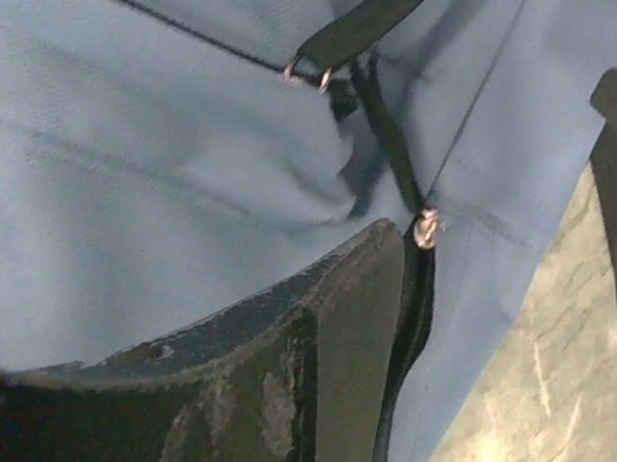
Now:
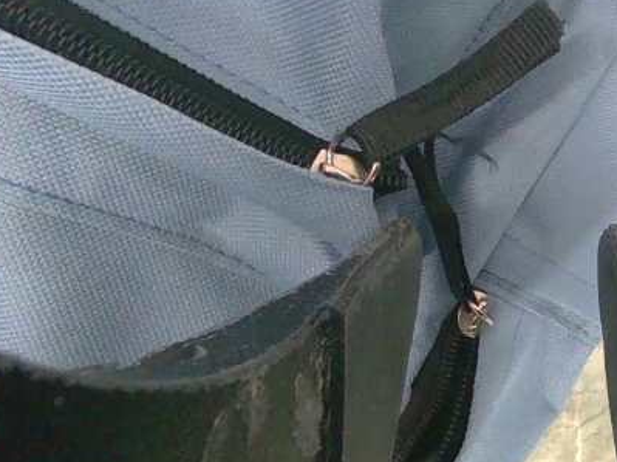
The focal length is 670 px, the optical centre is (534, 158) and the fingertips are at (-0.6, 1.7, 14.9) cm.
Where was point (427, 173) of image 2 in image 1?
[373, 94]
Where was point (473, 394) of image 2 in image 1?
[433, 299]
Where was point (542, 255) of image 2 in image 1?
[483, 176]
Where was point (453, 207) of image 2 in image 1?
[401, 130]
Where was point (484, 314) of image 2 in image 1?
[437, 227]
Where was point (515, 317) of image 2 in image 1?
[466, 231]
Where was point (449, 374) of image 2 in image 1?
[412, 285]
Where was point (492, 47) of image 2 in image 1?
out of view
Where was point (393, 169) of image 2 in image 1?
[343, 89]
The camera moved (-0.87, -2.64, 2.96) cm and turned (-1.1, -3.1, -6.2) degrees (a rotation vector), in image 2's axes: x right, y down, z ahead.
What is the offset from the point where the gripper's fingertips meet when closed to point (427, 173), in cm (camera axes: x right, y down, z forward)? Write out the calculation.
Same point in image 1: (373, 94)
Lens distortion: small
With the camera's turn undone = (373, 94) rotated by (1.1, 3.1, 6.2) degrees = (419, 67)
Parallax in y = 67 - 173 = -106 px
Pixels from centre = 67 - 158 = -91 px
Depth = (focal length * move down - pixels from centre * move ahead) / parallax = (670 * (-2.64) - (-91) * 2.96) / (-106) = (-1768.8 - (-269.36)) / (-106) = -1499.44 / (-106) = 14.1 cm
Right of the camera = (x - centre x) * depth / focal length = (427 - 534) * 14.1 / 670 = -2.3 cm
Down from the camera = (y - centre y) * depth / focal length = (173 - 158) * 14.1 / 670 = 0.3 cm
From the fingertips = (right, down, depth) - fingertips = (-2.3, 0.3, 14.1) - (-0.6, 1.7, 14.9) = (-1.7, -1.4, -0.8) cm
Between the fingers? maybe
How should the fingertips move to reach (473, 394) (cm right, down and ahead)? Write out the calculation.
Same point in image 1: (433, 299)
Lens distortion: small
With the camera's turn undone = (433, 299) rotated by (1.1, 3.1, 6.2) degrees = (456, 275)
Parallax in y = 275 - 394 = -119 px
Pixels from centre = 275 - 158 = 117 px
Depth = (focal length * move down - pixels from centre * move ahead) / parallax = (670 * (-2.64) - 117 * 2.96) / (-119) = (-1768.8 - 346.32) / (-119) = -2115.12 / (-119) = 17.8 cm
Right of the camera = (x - centre x) * depth / focal length = (473 - 534) * 17.8 / 670 = -1.6 cm
Down from the camera = (y - centre y) * depth / focal length = (394 - 158) * 17.8 / 670 = 6.3 cm
From the fingertips = (right, down, depth) - fingertips = (-1.6, 6.3, 17.8) - (-0.6, 1.7, 14.9) = (-1.0, 4.6, 2.9) cm
Between the fingers? no
